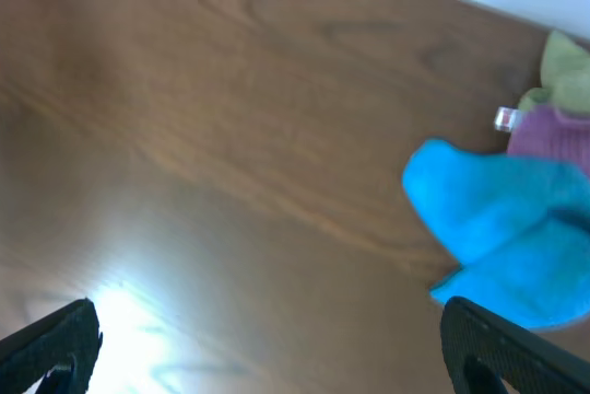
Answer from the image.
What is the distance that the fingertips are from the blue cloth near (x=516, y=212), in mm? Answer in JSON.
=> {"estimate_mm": 392}
